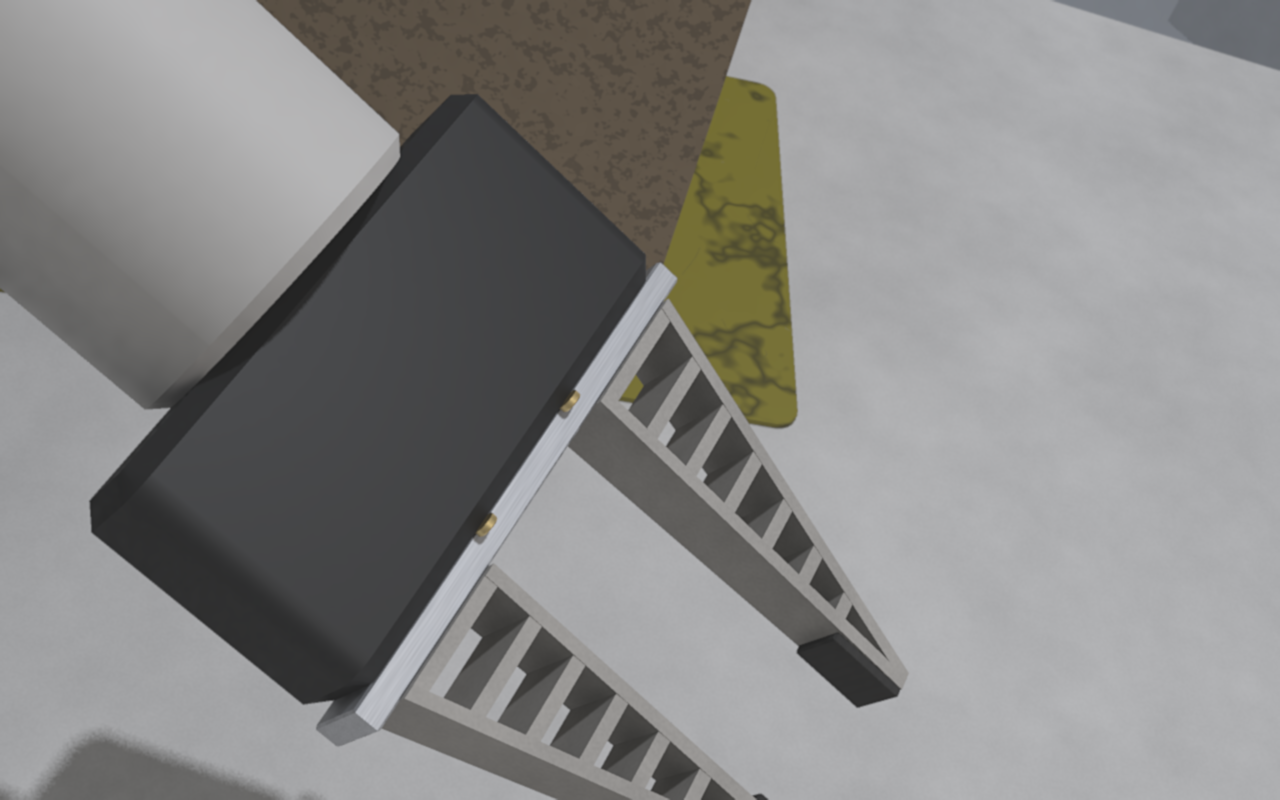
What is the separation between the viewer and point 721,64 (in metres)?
0.507

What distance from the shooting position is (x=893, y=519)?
0.590 meters

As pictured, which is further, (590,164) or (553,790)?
(590,164)

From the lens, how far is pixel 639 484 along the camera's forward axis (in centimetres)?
35.3

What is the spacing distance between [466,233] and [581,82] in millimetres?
199

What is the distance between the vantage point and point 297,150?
288mm

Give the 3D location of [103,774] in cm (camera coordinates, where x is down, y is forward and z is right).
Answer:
(10.1, 45.6, -14.5)

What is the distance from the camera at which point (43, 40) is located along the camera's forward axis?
27.3cm

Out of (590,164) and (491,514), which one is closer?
(491,514)

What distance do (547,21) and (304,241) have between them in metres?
0.236

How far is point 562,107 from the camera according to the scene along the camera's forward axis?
20.66 inches

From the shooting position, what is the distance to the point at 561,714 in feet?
1.652

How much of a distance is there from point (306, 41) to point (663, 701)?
230mm

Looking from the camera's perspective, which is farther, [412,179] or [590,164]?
[590,164]

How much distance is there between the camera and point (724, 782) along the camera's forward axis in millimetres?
328

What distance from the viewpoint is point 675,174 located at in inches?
21.16

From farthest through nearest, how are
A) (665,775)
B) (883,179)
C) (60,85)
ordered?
(883,179) → (665,775) → (60,85)

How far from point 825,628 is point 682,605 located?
18.5cm

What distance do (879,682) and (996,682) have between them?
0.204 m

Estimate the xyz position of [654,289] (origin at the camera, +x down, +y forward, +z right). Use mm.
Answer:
(-23, 359, 3)

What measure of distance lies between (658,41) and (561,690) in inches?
9.85

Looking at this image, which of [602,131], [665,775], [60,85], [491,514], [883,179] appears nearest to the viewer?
[60,85]

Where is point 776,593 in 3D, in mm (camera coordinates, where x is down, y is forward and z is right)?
(41, 359, 29)
